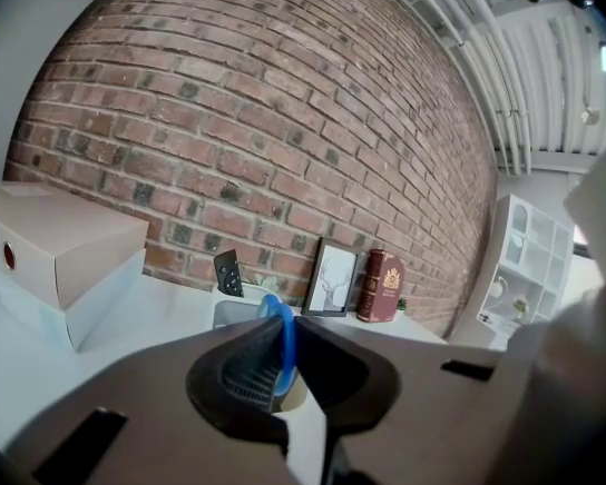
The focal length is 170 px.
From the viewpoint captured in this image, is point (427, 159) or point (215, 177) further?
point (427, 159)

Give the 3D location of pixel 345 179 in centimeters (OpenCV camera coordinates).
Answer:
(11.7, -16.8, 43.1)

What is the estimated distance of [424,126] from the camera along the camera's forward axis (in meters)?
0.541

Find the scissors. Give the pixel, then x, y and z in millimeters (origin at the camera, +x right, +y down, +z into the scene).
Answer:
(286,348), at (-10, 71, 103)

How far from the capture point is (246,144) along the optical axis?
1.011 feet

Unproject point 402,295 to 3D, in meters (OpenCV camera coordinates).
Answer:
(0.457, 0.244, 0.708)

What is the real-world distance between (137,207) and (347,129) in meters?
0.535

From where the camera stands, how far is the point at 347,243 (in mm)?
484

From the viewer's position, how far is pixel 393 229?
565 millimetres

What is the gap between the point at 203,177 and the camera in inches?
11.42

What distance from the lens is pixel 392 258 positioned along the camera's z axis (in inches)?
20.41

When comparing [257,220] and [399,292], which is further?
[399,292]

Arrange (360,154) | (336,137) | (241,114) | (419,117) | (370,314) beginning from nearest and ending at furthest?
(241,114) → (336,137) → (360,154) → (370,314) → (419,117)

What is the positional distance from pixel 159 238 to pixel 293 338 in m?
0.344

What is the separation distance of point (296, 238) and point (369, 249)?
0.262 metres

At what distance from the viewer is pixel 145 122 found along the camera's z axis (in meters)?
0.206

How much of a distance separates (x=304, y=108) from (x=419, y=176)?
518mm

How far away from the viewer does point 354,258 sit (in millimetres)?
493
